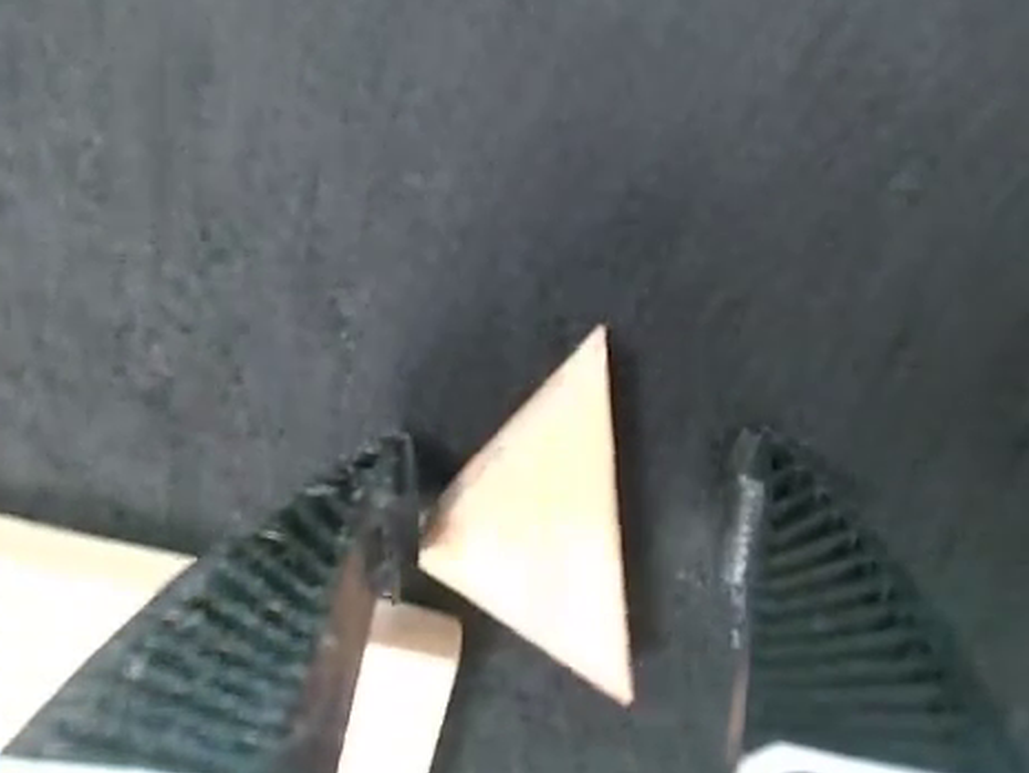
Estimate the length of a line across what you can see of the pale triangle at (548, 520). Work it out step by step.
Real size ≈ 2.3 cm
Endpoints: (425, 529), (617, 515)
Size in the image = √((617 − 425)² + (529 − 515)²) = 193 px
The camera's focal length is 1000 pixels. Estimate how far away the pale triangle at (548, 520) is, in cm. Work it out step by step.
Distance from the camera = focal length × real size / size in the image = 1000 × 2.3 / 193 = 11.9 cm
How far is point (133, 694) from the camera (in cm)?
8.6
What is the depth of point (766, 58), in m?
0.102
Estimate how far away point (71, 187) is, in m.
0.113
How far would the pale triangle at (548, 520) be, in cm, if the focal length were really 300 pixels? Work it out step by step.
Distance from the camera = focal length × real size / size in the image = 300 × 2.3 / 193 = 3.6 cm
